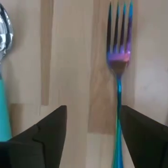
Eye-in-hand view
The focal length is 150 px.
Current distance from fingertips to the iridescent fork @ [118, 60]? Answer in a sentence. The straight-line distance between the gripper tips and the iridescent fork @ [118, 60] is 7.1 cm.
